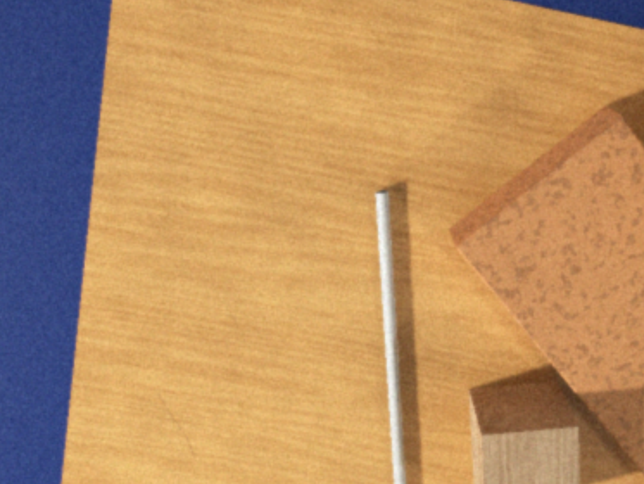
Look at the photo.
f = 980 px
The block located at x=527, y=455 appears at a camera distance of 37.1cm.
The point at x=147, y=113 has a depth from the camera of 38.1cm.
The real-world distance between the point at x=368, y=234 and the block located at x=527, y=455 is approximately 10.6cm.
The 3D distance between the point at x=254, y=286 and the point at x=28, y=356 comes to 9.9cm.
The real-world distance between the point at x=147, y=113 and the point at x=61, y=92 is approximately 3.2cm.
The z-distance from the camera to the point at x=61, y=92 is 38.0cm.
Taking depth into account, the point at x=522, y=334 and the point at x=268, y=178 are 12.2cm apart.
